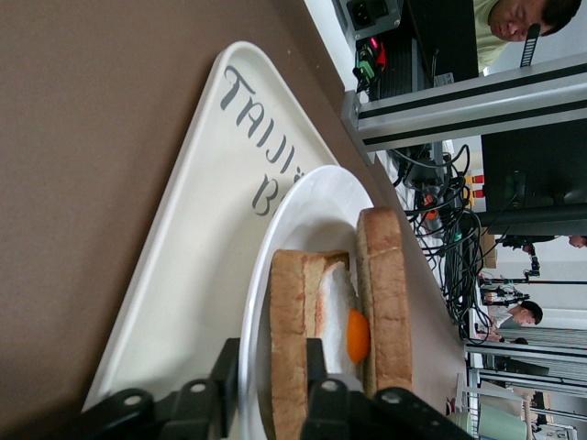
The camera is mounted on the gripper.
Tell me the distance from the viewpoint to the egg slice at (337, 307). Report lengths in cm. Roughly is fine. Number only. -> 21
What's the range from the camera to the yolk at (358, 335) in cm? Roughly is fine. Number only. -> 21
What's the extra depth of the spot at pixel (410, 375) beyond the spot at pixel (116, 120) in cm? Roughly is fine. Number only. -> 4
which one is more distant the spot at pixel (470, 225) or the spot at pixel (102, 346) -> spot at pixel (470, 225)
Looking at this photo, what's the depth of the spot at pixel (5, 162) in cm? Roughly is fine. Number only. -> 11
Of the two, the spot at pixel (135, 364) and the spot at pixel (533, 215), which is closest to the camera? -> spot at pixel (135, 364)
For the log: distance between the yolk at (358, 335) and the egg slice at (337, 307) in cm? Roughly is fine. Number only. -> 2
